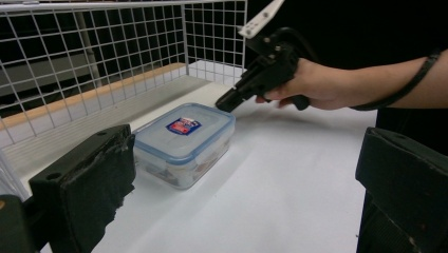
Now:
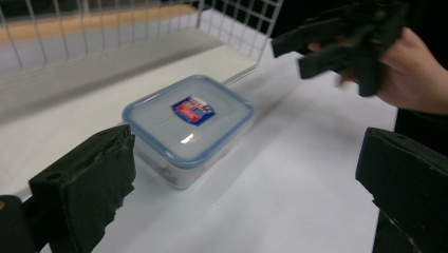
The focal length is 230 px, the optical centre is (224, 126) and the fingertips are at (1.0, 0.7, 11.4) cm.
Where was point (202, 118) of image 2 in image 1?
[190, 130]
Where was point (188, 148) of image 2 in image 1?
[180, 150]
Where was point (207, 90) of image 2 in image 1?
[194, 111]
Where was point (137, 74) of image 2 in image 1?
[141, 115]
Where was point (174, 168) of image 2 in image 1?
[171, 166]
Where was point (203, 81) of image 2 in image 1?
[190, 107]
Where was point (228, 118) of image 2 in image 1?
[212, 126]
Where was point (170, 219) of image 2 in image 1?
[175, 212]
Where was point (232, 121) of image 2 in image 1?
[216, 127]
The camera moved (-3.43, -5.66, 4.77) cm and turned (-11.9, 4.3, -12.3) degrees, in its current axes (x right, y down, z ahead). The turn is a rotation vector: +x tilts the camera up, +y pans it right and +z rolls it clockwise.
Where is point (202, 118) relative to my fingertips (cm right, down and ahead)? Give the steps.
Match in image 1: (190, 130)
Lens distortion: small
Corrected for the turn = (190, 130) rotated by (11.9, -4.3, 12.3) degrees = (176, 72)
Parallax in y = 72 − 118 = -46 px
Pixels from centre = 72 − 126 = -54 px
Depth = (focal length × move down − pixels from centre × move ahead) / parallax = (230 × (-5.66) − (-54) × 4.77) / (-46) = (-1301.8 − (-257.58)) / (-46) = -1044.22 / (-46) = 22.7 cm
Right of the camera = (x − centre x) × depth / focal length = (202 − 224) × 22.7 / 230 = -2.2 cm
Down from the camera = (y − centre y) × depth / focal length = (118 − 126) × 22.7 / 230 = -0.8 cm
From the fingertips = (right, down, depth) − fingertips = (-2.2, -0.8, 22.7) − (1.0, 0.7, 11.4) = (-3.2, -1.5, 11.3) cm
Between the fingers? no
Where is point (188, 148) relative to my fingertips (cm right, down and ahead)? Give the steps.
Match in image 1: (180, 150)
Lens distortion: small
Corrected for the turn = (180, 150) rotated by (11.9, -4.3, 12.3) degrees = (163, 90)
Parallax in y = 90 − 148 = -58 px
Pixels from centre = 90 − 126 = -36 px
Depth = (focal length × move down − pixels from centre × move ahead) / parallax = (230 × (-5.66) − (-36) × 4.77) / (-58) = (-1301.8 − (-171.72)) / (-58) = -1130.08 / (-58) = 19.5 cm
Right of the camera = (x − centre x) × depth / focal length = (188 − 224) × 19.5 / 230 = -3.1 cm
Down from the camera = (y − centre y) × depth / focal length = (148 − 126) × 19.5 / 230 = 1.9 cm
From the fingertips = (right, down, depth) − fingertips = (-3.1, 1.9, 19.5) − (1.0, 0.7, 11.4) = (-4.1, 1.2, 8.1) cm
Between the fingers? no
